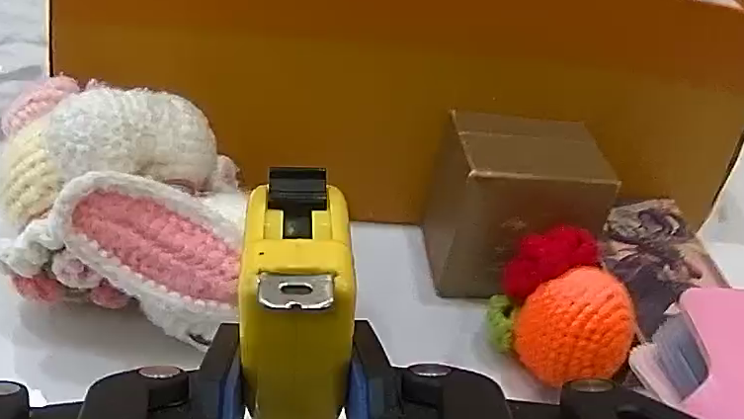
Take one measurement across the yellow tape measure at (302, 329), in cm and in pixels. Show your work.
Physical size ≈ 1.9 cm
Edge pixels: (238, 329), (354, 329)
Apparent size = 354 - 238 = 116 px
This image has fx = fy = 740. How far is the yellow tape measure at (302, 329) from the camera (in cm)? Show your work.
Distance from the camera = focal length * physical size / apparent size = 740 * 1.9 / 116 = 12.1 cm
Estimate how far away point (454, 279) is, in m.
0.268
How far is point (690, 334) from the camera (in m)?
0.165
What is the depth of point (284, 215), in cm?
13.7
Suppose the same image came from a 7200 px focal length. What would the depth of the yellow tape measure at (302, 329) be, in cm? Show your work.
Distance from the camera = focal length * physical size / apparent size = 7200 * 1.9 / 116 = 117.9 cm
